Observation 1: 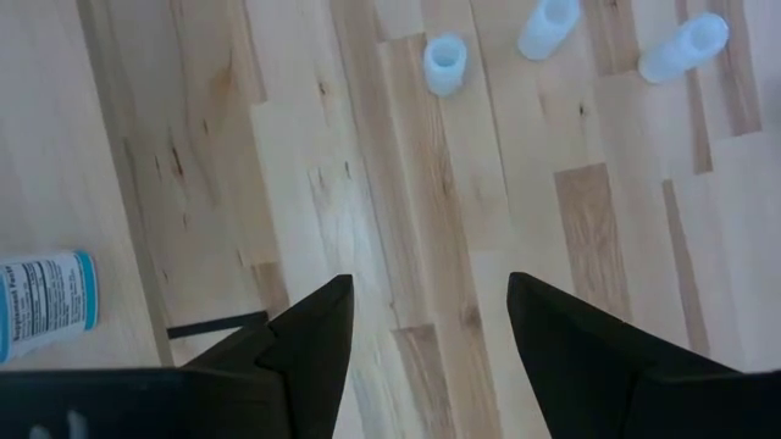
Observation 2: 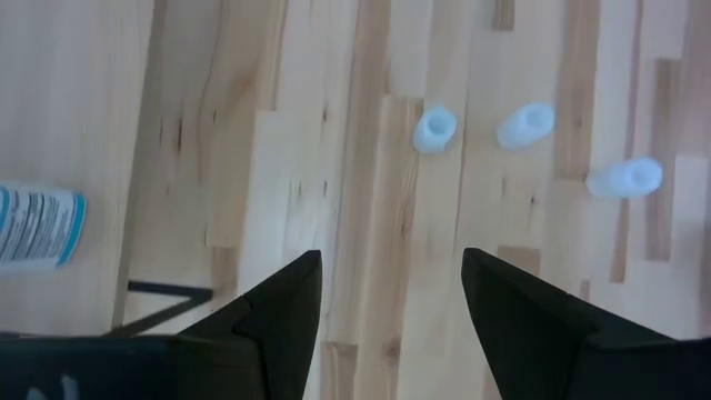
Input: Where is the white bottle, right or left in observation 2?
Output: right
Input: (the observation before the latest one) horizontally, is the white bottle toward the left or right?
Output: right
